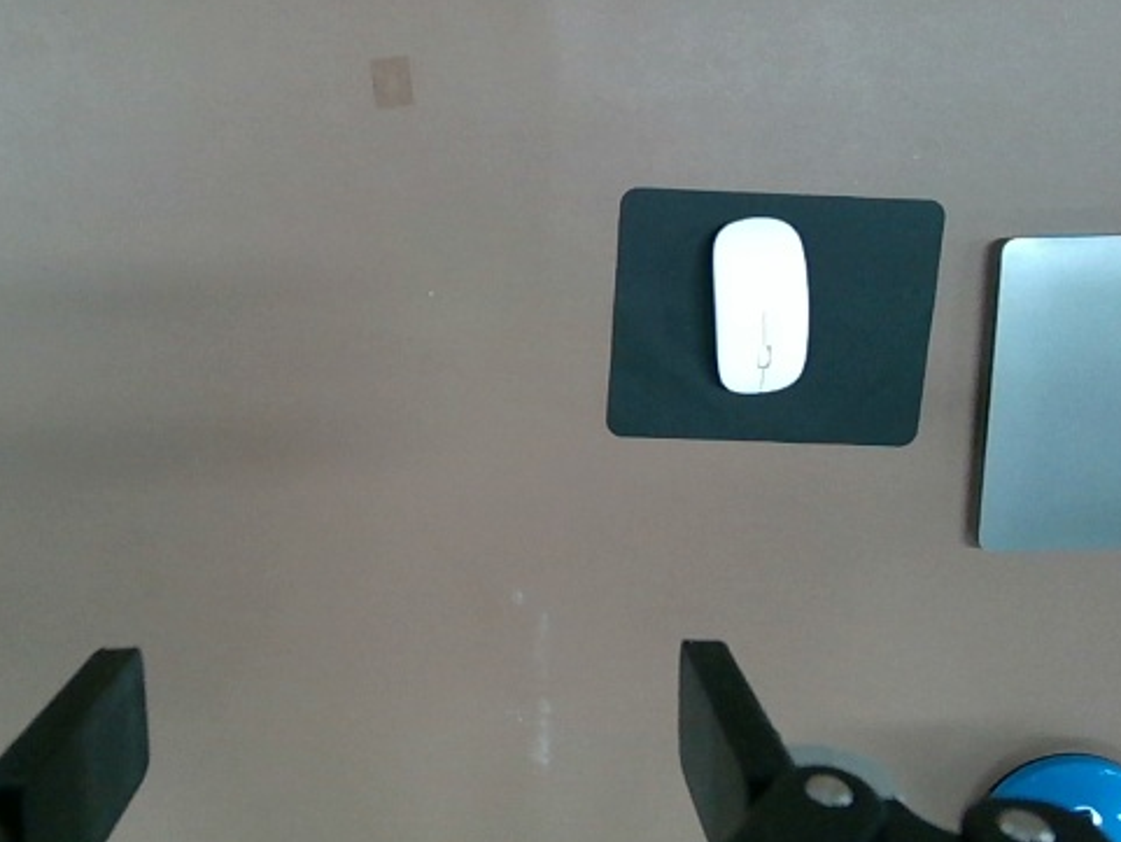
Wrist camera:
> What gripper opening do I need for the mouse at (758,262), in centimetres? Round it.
6 cm
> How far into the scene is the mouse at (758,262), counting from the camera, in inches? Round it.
22 in
